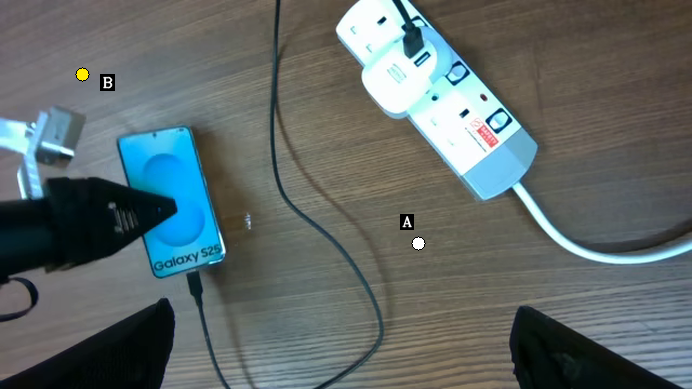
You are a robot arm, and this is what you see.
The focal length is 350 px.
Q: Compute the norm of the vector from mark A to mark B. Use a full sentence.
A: Measured in 3D, the distance from mark A to mark B is 0.415 metres.
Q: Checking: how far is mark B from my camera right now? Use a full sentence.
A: Looking through the camera, mark B is about 0.395 metres away.
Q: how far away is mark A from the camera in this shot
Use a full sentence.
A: The camera sees mark A at a depth of 0.331 metres.
